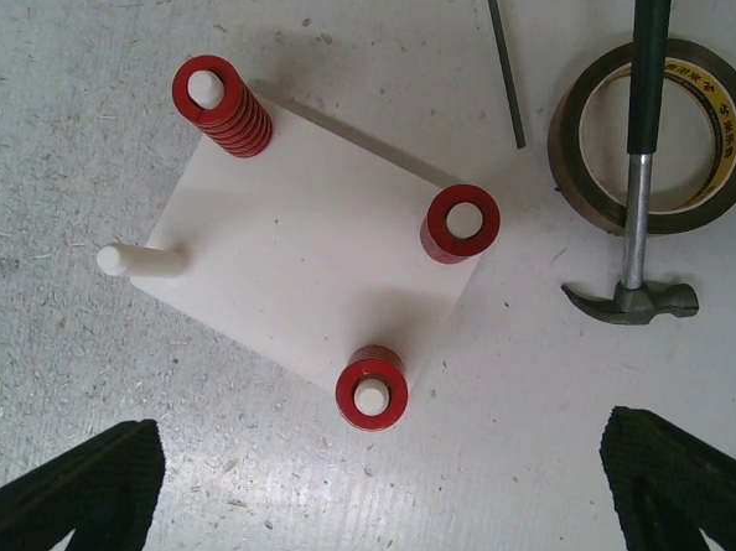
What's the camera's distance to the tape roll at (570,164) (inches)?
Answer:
9.5 inches, roughly.
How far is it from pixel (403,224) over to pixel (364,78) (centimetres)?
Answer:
About 8.6 centimetres.
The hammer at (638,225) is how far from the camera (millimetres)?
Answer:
Estimated at 229 millimetres.
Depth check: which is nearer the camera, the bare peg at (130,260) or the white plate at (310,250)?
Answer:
The bare peg, by the look of it.
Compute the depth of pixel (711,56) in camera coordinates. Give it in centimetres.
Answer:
23.8 centimetres or so.
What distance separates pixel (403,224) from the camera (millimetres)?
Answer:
The camera is 250 millimetres from pixel (403,224).
